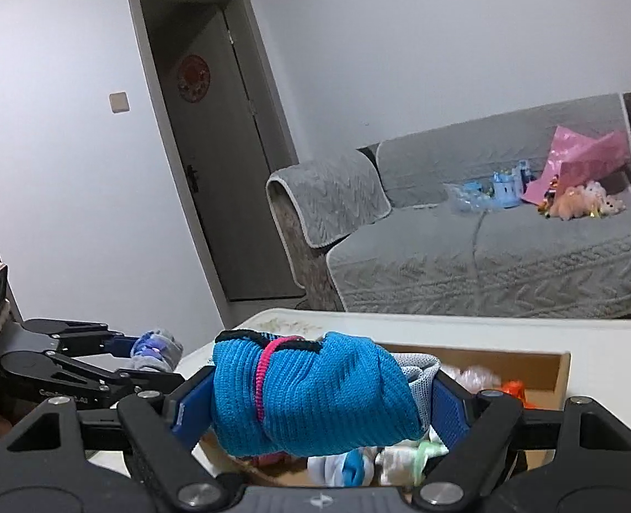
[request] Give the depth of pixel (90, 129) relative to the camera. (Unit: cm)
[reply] It's about 143 cm away.
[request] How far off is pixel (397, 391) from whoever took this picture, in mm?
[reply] Around 112 mm.
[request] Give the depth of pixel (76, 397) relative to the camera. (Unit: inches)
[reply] 8 in, roughly.
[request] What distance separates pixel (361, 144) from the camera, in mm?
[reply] Around 2061 mm.
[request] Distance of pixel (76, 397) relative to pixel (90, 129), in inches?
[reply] Roughly 61 in in a straight line.
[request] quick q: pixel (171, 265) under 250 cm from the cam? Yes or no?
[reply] Yes
